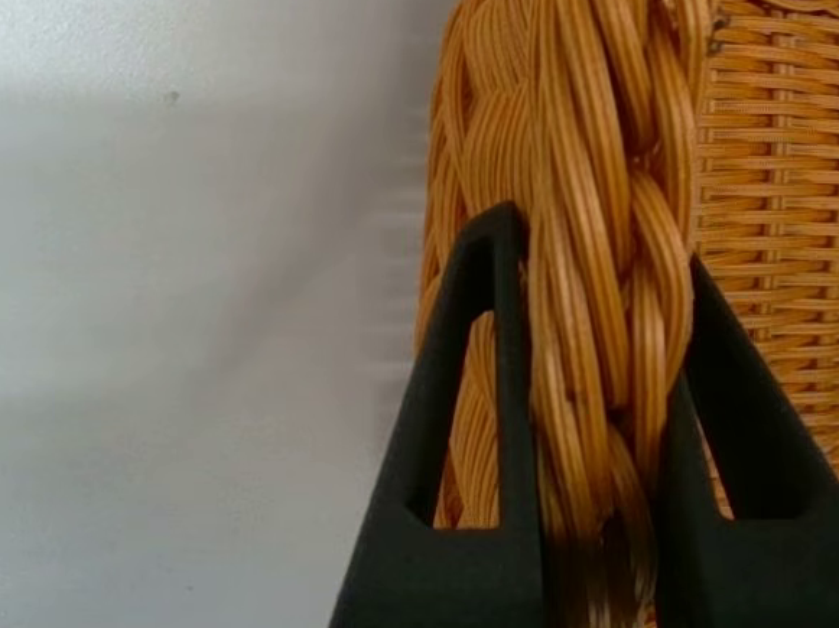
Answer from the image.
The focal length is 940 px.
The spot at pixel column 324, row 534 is 0.0 centimetres above the tabletop.
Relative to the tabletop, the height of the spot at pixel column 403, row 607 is 11.6 centimetres.
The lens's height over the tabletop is 17.6 centimetres.
